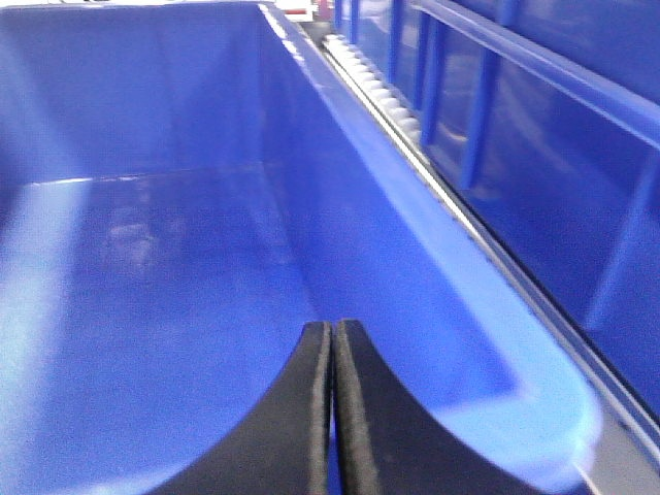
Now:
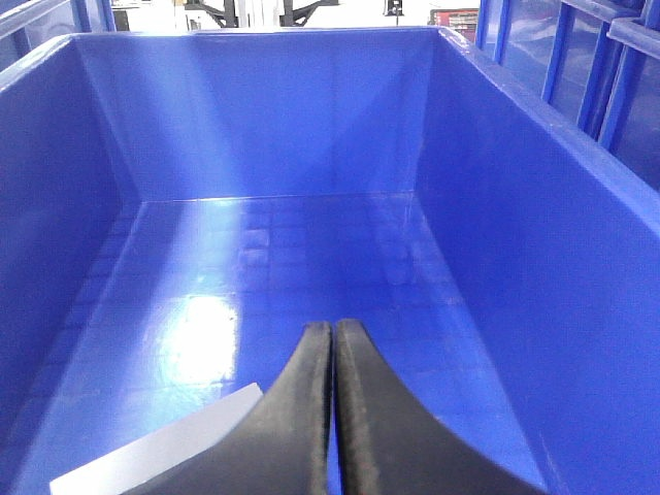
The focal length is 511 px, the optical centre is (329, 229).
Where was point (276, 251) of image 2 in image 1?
[118, 230]
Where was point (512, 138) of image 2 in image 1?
[304, 105]
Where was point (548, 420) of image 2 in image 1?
hidden
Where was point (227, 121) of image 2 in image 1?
[54, 100]
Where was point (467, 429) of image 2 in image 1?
hidden
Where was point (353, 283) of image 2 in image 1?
[193, 253]
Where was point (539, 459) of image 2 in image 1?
hidden
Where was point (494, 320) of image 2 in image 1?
[313, 273]
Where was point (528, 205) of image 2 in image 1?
[318, 165]
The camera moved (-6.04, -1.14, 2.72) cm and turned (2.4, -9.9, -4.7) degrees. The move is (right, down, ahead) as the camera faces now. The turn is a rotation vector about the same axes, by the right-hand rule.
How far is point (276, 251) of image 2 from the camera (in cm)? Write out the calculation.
In image 1: (118, 230)
Lens distortion: small
Corrected for the turn = (118, 230) rotated by (-2.4, 9.9, 4.7) degrees = (215, 238)
Parallax in x = 215 - 276 = -61 px
Pixels from centre = 215 - 329 = -114 px
Depth = (focal length · move right - pixels from centre · move ahead) / parallax = (511 · (-6.04) - (-114) · 2.72) / (-61) = (-3086.44 - (-310.08)) / (-61) = -2776.36 / (-61) = 45.5 cm
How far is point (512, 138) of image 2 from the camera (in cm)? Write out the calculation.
In image 1: (304, 105)
Lens distortion: small
Corrected for the turn = (304, 105) rotated by (-2.4, 9.9, 4.7) degrees = (402, 129)
Parallax in x = 402 - 512 = -110 px
Pixels from centre = 402 - 329 = 73 px
Depth = (focal length · move right - pixels from centre · move ahead) / parallax = (511 · (-6.04) - 73 · 2.72) / (-110) = (-3086.44 - 198.56) / (-110) = -3285 / (-110) = 29.9 cm
